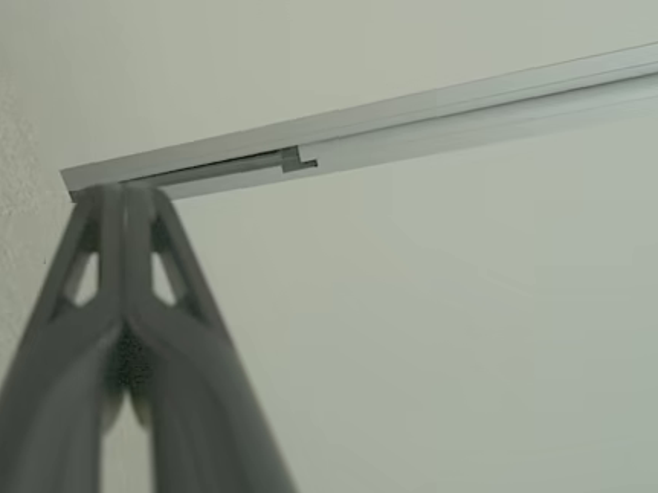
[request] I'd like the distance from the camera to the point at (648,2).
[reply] 707 millimeters
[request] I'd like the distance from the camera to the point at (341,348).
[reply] 892 millimeters
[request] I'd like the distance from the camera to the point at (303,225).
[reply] 803 millimeters
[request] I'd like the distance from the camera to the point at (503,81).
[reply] 731 millimeters
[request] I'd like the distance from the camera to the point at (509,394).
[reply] 937 millimeters
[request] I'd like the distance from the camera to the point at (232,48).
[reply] 687 millimeters
